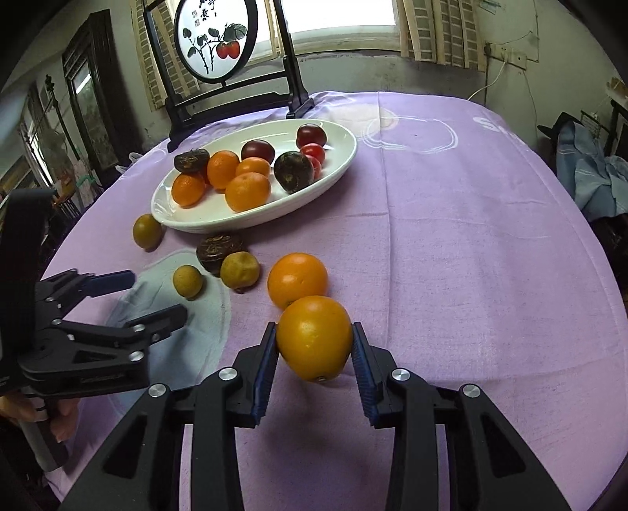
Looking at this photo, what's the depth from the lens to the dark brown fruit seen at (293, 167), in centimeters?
I'd say 20.6 centimeters.

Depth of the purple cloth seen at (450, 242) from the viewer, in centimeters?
Looks like 16.8 centimeters.

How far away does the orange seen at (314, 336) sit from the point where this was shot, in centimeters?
9.8 centimeters from the camera.

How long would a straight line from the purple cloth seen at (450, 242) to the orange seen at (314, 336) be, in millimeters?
It's about 135 millimeters.

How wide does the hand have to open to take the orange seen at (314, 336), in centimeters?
Maybe 3.4 centimeters.

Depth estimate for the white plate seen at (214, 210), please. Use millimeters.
Around 239 millimeters.

